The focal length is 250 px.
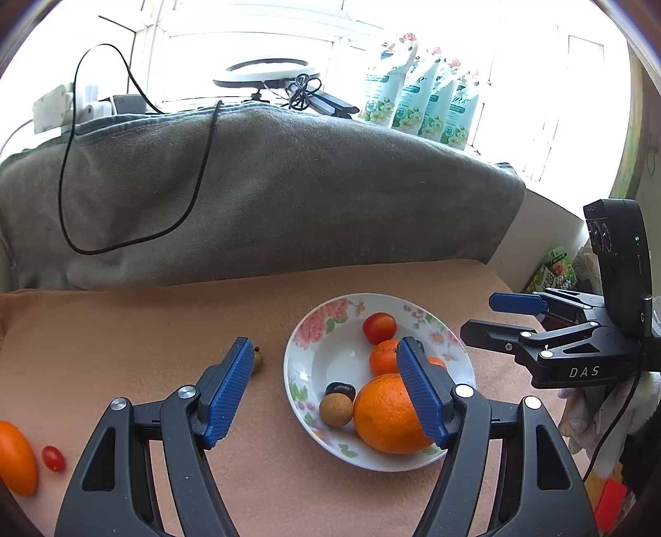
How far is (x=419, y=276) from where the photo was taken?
347mm

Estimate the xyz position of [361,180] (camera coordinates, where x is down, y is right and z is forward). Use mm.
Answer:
(-95, 36, 244)

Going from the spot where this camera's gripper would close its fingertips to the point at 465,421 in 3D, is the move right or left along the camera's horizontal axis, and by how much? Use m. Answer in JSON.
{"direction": "right", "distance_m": 0.041}

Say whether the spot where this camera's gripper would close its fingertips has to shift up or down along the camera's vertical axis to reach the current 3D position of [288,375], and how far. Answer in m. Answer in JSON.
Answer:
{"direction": "down", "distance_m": 0.042}

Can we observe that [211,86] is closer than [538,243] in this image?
No

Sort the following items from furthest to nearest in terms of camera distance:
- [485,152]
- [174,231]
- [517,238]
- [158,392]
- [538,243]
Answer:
[485,152] > [538,243] > [517,238] > [174,231] > [158,392]

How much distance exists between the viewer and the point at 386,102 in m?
0.359

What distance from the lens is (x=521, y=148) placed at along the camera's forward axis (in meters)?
1.187

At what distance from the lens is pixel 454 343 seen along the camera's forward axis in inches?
9.14

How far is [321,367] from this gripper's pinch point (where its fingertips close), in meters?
0.094

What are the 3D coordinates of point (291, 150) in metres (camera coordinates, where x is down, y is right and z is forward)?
(-0.109, -0.030, 0.203)

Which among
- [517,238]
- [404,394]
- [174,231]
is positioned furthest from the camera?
[517,238]

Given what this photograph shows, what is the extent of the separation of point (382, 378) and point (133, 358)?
226mm

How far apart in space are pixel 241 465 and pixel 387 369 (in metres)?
0.143

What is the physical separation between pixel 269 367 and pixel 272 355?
0.013 metres

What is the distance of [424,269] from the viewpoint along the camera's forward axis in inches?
14.25

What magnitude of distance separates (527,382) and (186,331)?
400 mm

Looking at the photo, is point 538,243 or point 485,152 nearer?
point 538,243

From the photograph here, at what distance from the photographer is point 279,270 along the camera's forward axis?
28.1 cm

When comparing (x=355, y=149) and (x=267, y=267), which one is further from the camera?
(x=267, y=267)

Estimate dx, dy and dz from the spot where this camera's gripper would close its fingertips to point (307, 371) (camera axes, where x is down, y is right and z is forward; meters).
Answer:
(0.045, -0.015, 0.069)

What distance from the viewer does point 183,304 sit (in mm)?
244

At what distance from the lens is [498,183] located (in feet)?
1.023

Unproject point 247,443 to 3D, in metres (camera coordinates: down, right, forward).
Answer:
(0.129, -0.060, 0.157)

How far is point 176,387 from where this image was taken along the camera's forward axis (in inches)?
6.94

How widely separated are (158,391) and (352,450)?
16.6 cm

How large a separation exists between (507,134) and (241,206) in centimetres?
170.0
